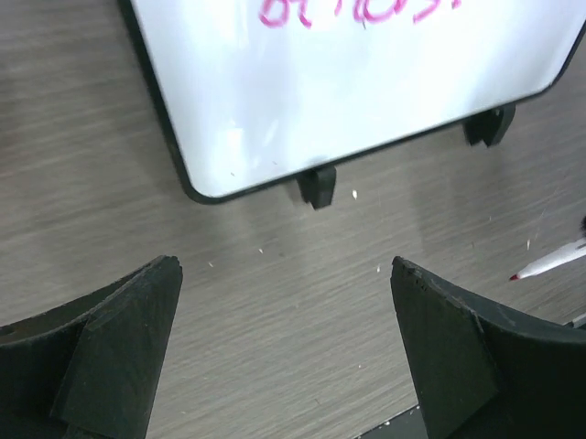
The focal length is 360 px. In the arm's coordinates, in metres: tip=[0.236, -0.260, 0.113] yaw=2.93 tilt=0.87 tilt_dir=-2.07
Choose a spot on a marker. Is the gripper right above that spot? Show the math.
Marker: at (572, 251)
Going straight down, the gripper lands at: (240, 241)
Offset right in the image ≈ 0.185 m
Offset up in the image ≈ -0.003 m
Image right, in the arm's axes = (cos(yaw), sin(yaw)) = (cos(2.93), sin(2.93)) = (-0.978, 0.210)
Image up, in the arm's axes = (-sin(yaw), cos(yaw)) = (-0.210, -0.978)
Move = offset right · image right + offset up · image up = 0.185 · (-0.978, 0.210) + (-0.003) · (-0.210, -0.978) = (-0.180, 0.042) m
Goal = tip + move = (0.236, -0.260) + (-0.180, 0.042) = (0.056, -0.218) m
Distance to move = √((-0.180)² + 0.042²) = 0.185 m
Lined up (within 0.02 m)? 0.185 ≥ 0.02, so no
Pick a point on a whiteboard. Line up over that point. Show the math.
Whiteboard: at (279, 89)
Going straight down, the gripper lands at: (240, 241)
Offset right in the image ≈ 0.009 m
Offset up in the image ≈ 0.084 m
Image right, in the arm's axes = (cos(yaw), sin(yaw)) = (cos(2.93), sin(2.93)) = (-0.978, 0.210)
Image up, in the arm's axes = (-sin(yaw), cos(yaw)) = (-0.210, -0.978)
Move = offset right · image right + offset up · image up = 0.009 · (-0.978, 0.210) + 0.084 · (-0.210, -0.978) = (-0.026, -0.080) m
Goal = tip + move = (0.236, -0.260) + (-0.026, -0.080) = (0.210, -0.340) m
Distance to move = √((-0.026)² + (-0.080)²) = 0.084 m
Already lined up (within 0.02 m)? 0.084 ≥ 0.02, so no
